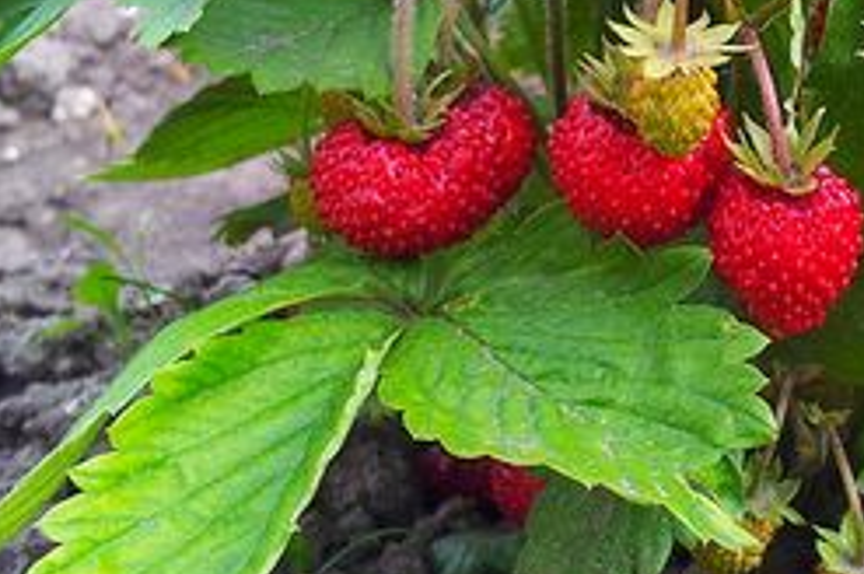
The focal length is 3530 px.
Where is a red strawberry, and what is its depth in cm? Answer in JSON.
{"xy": [425, 176], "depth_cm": 34.4}
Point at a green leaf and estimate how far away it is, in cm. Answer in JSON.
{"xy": [180, 526], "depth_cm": 31.7}
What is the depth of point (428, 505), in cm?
41.6
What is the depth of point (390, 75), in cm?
35.0
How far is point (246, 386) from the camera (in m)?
0.328
